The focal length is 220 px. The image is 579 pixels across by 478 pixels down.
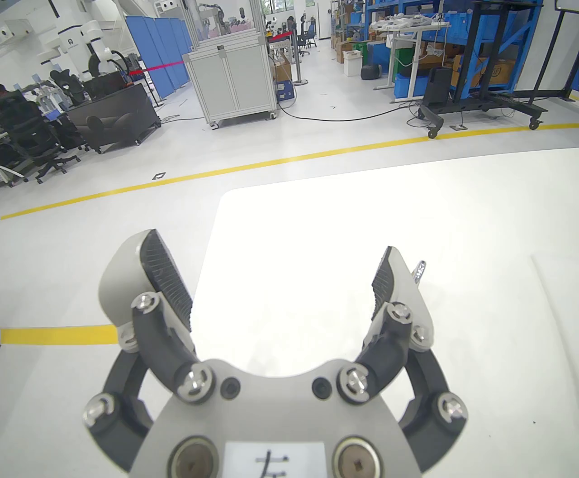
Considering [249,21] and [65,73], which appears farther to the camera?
[65,73]

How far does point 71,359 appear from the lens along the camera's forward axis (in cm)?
103.4

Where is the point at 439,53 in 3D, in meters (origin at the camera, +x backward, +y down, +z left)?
(-2.135, -2.016, -1.705)

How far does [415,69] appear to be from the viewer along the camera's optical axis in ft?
7.66

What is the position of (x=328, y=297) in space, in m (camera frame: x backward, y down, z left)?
(-0.277, 0.073, -0.060)

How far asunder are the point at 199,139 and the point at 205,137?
90 mm

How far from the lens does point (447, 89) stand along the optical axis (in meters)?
1.81

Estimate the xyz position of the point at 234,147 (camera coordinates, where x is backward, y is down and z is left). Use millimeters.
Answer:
(-2490, -1076, 555)

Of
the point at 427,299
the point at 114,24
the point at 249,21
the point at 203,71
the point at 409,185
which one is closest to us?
the point at 427,299

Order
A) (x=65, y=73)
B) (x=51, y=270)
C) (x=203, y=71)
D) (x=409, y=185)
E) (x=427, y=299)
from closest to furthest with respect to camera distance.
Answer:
(x=427, y=299), (x=409, y=185), (x=51, y=270), (x=203, y=71), (x=65, y=73)

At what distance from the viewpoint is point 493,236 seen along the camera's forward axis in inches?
11.63

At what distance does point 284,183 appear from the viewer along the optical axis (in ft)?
1.53

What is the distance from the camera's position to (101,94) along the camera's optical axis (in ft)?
9.83

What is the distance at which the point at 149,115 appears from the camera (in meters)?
3.54

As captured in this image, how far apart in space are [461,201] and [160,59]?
8406 millimetres

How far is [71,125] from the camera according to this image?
366.5 centimetres

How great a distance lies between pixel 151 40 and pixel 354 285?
8.38 metres

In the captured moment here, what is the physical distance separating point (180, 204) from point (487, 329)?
6.617 ft

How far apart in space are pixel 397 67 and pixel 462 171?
3.57m

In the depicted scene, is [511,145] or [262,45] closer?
[511,145]

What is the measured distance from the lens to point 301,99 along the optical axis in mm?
3335

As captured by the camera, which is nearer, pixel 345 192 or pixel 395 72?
pixel 345 192

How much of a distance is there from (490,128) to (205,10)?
124.77 inches
